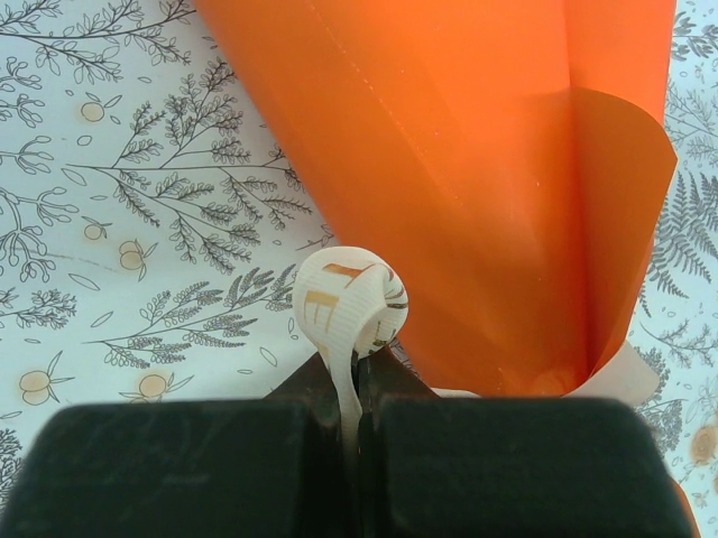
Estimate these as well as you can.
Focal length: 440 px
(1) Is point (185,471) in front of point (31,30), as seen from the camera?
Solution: yes
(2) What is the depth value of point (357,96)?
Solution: 160 mm
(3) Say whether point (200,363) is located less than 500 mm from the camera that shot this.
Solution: yes
